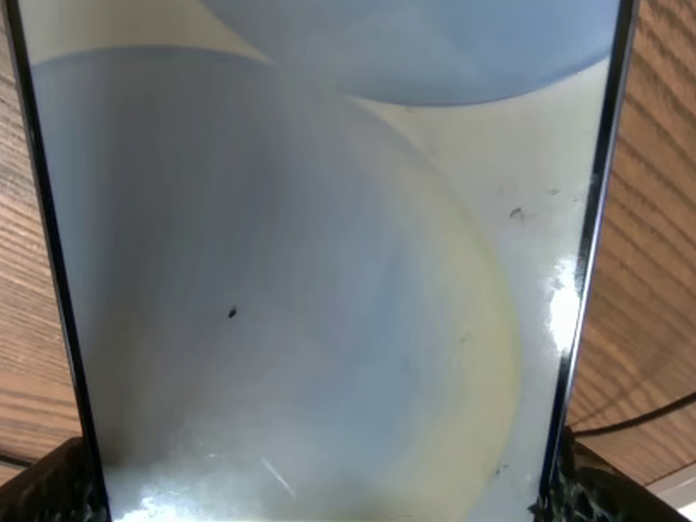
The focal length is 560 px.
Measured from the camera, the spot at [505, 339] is 8.3 centimeters away.
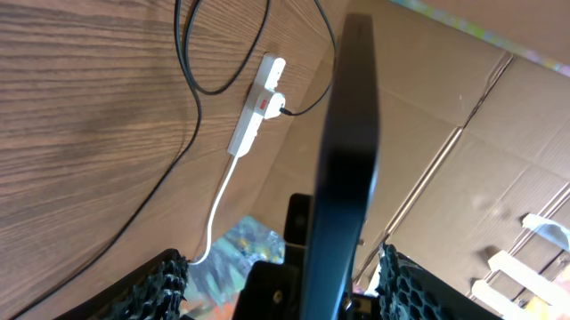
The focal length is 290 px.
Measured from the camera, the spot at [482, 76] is 74.8 centimeters away.
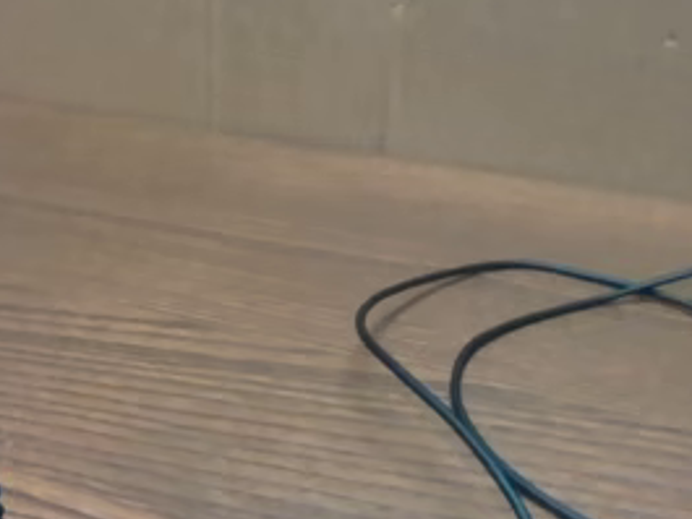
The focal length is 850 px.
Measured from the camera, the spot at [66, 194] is 57.6 centimeters away.
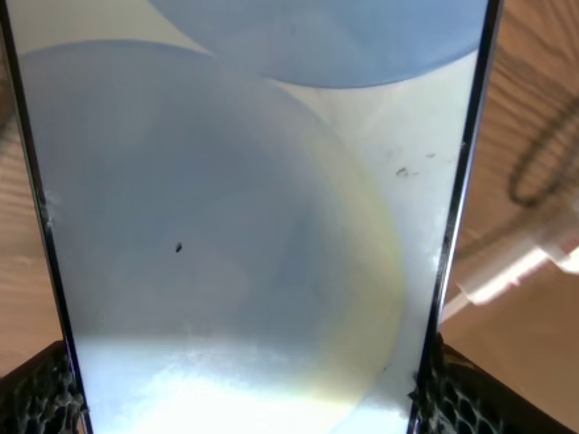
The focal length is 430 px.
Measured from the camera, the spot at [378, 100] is 7.3 centimeters away.
